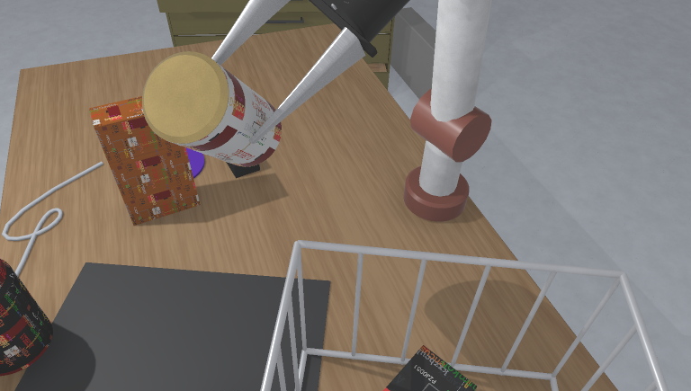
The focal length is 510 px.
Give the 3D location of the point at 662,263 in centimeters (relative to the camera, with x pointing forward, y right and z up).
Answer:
(155.6, 97.8, -21.1)

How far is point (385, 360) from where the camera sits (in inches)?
21.62

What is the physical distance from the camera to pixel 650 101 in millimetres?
2197

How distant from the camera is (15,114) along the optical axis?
860mm

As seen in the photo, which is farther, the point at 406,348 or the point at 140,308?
the point at 140,308

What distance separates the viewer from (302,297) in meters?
0.482

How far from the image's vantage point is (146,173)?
64.2 centimetres

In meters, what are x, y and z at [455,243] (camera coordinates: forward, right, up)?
(0.681, 0.148, -0.064)

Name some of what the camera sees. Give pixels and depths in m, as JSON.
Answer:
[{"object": "can", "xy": [208, 110], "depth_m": 0.346}, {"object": "box", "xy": [144, 163], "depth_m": 0.632}]

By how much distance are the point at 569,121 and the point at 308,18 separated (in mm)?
1133

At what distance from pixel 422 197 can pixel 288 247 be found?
7.64 inches

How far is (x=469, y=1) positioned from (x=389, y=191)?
0.322 meters

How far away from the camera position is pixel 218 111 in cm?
34.5

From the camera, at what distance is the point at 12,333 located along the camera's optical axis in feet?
1.638

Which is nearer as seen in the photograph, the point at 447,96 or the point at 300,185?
the point at 447,96

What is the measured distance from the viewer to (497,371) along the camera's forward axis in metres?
0.542

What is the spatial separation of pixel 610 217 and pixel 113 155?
5.235 ft
